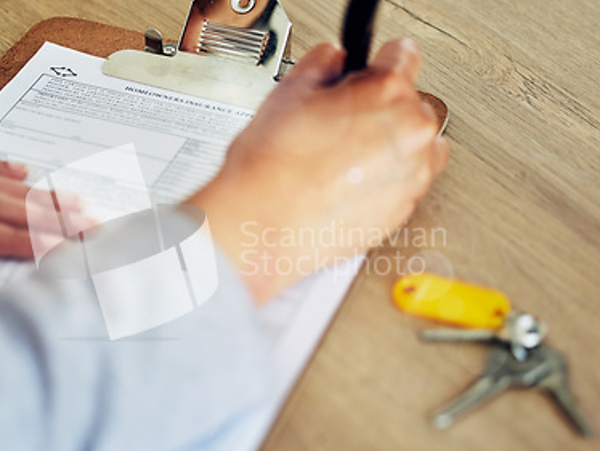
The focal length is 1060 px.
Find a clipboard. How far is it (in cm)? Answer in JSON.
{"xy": [188, 66], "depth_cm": 54.4}
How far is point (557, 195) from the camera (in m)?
0.49
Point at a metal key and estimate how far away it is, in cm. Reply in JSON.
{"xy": [509, 334], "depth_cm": 43.2}
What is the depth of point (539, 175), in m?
0.50
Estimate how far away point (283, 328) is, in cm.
43.4
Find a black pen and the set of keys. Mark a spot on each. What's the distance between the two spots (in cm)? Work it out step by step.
Black pen: pixel (360, 21), depth ≈ 44.6 cm
Set of keys: pixel (496, 331), depth ≈ 43.5 cm
Gap in the image plane ≈ 14.1 cm
Depth gap = 44.6 − 43.5 = 1.1 cm
Straight-line distance = √(gap in the image plane² + depth gap²) = √(14.1² + 1.1²) = 14.1 cm
